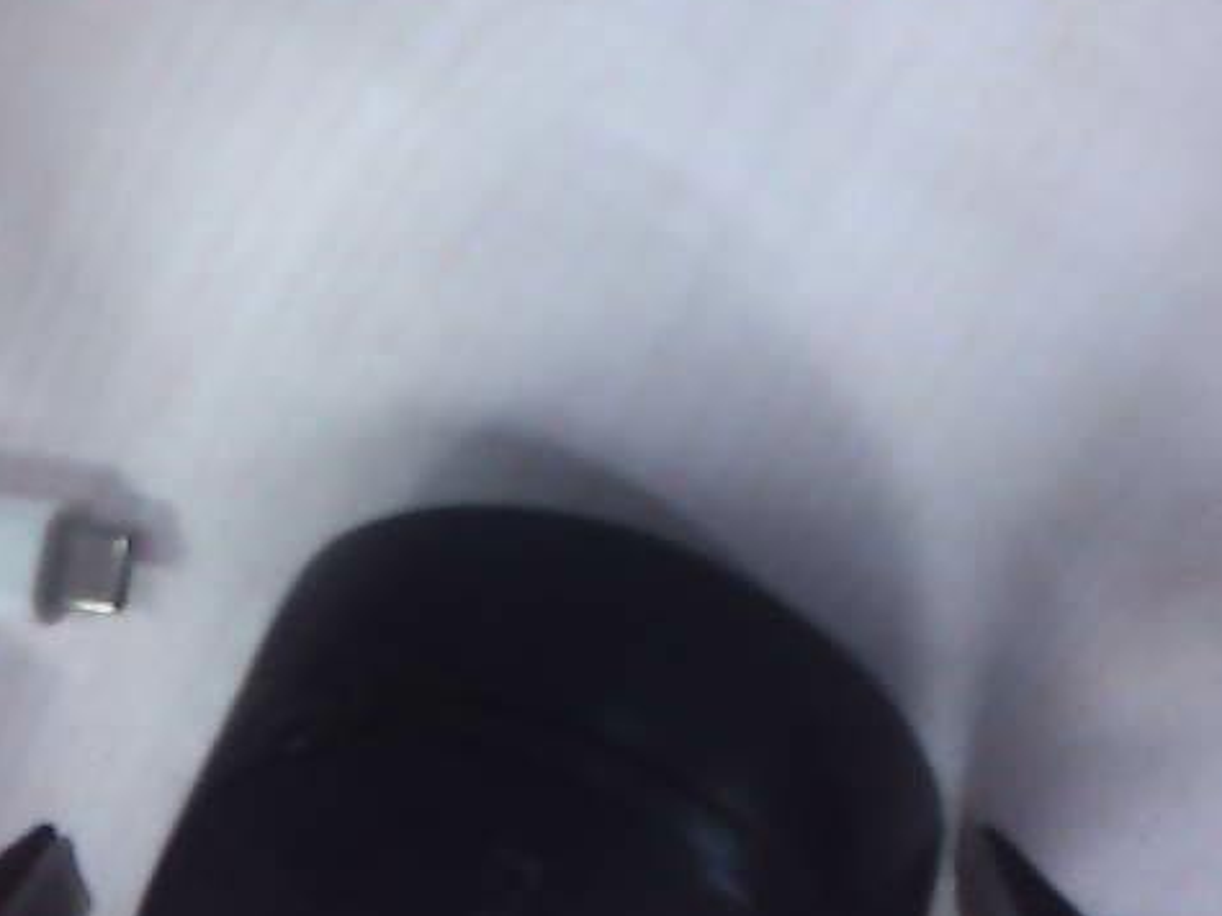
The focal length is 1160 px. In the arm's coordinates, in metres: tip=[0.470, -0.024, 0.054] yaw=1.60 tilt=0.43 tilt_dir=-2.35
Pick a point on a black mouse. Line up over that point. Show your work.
Black mouse: pixel (541, 773)
Going straight down, the gripper lands at: (512, 846)
Offset right in the image ≈ 0.007 m
Offset up in the image ≈ 0.015 m
Image right, in the arm's axes = (cos(yaw), sin(yaw)) = (cos(1.60), sin(1.60)) = (-0.029, 1.000)
Image up, in the arm's axes = (-sin(yaw), cos(yaw)) = (-1.000, -0.029)
Move = offset right × image right + offset up × image up = 0.007 × (-0.029, 1.000) + 0.015 × (-1.000, -0.029) = (-0.015, 0.007) m
New position = tip + move = (0.470, -0.024) + (-0.015, 0.007) = (0.455, -0.017) m
Distance to move = √((-0.015)² + 0.007²) = 0.017 m
Lined up before the move (within 0.02 m)? 0.017 < 0.02, so yes
